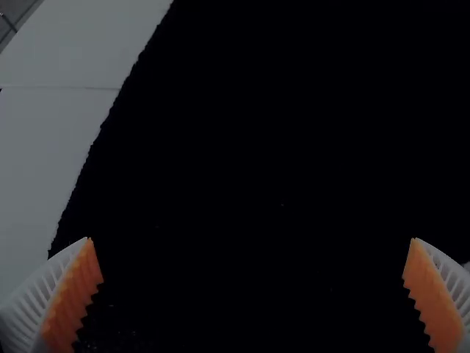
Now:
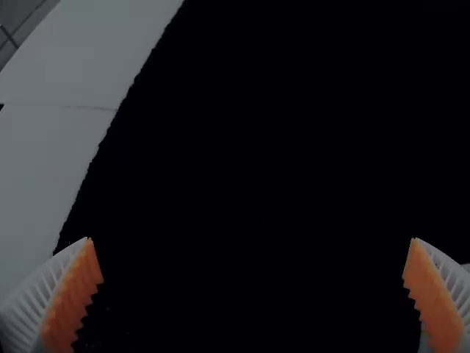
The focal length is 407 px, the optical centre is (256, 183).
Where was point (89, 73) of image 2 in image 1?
[90, 52]
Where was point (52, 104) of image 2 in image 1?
[52, 86]
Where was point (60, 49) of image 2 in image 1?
[60, 30]
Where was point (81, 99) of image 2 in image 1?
[83, 79]
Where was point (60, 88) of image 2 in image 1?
[60, 69]
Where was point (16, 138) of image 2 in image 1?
[14, 123]
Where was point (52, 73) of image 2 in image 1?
[52, 55]
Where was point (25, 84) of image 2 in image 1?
[23, 68]
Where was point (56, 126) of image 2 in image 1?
[56, 108]
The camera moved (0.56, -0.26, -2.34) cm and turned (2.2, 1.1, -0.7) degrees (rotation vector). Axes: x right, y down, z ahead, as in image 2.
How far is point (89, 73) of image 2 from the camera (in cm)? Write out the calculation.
Match in image 1: (90, 52)
Lens distortion: too large to triangulate
Depth ≈ 35.8 cm
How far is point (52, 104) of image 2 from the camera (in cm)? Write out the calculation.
Match in image 1: (52, 86)
Lens distortion: too large to triangulate
Depth ≈ 33.4 cm
